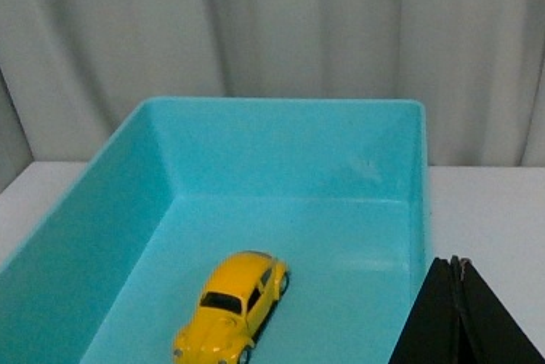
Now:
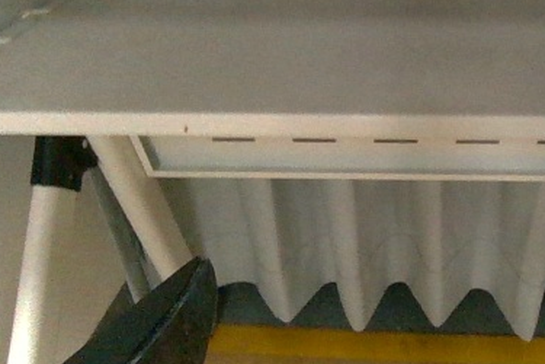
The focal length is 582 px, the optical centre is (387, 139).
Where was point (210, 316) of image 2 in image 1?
on the gripper
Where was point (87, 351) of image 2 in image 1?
on the gripper
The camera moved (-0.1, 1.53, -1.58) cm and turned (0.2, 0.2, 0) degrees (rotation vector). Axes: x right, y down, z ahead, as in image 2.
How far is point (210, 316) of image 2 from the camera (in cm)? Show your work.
Match in image 1: it moves with the camera, so can't triangulate
Depth ≈ 9.8 cm
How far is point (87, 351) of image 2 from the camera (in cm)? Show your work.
Match in image 1: it moves with the camera, so can't triangulate
Depth ≈ 7.5 cm
